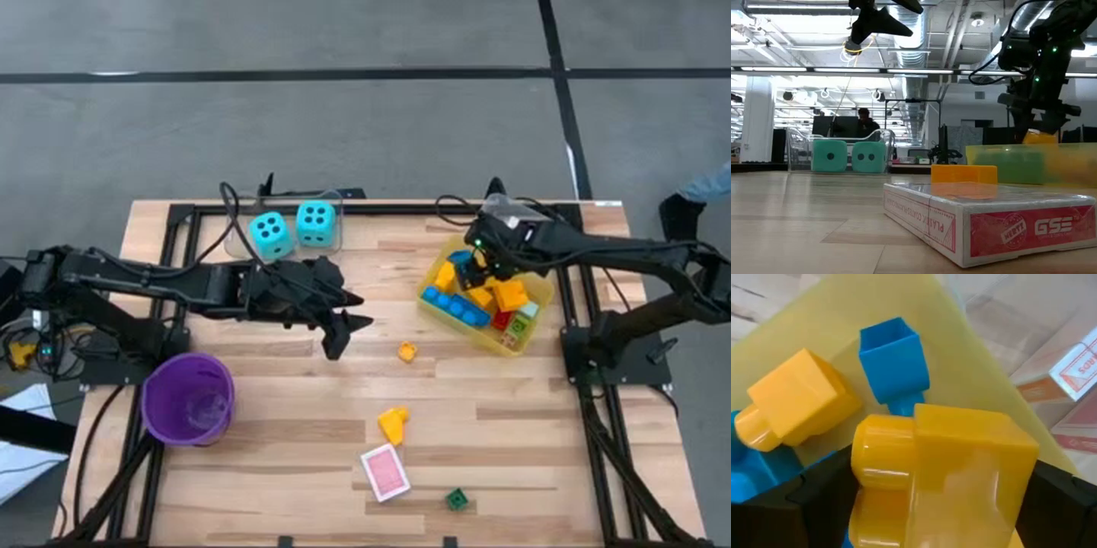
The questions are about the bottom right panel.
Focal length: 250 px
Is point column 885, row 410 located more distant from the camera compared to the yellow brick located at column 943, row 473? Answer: yes
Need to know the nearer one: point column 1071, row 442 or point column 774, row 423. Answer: point column 774, row 423
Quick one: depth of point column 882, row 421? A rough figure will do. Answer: 4 in
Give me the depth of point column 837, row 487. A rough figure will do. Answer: 3 in
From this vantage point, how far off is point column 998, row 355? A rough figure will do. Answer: 8 in
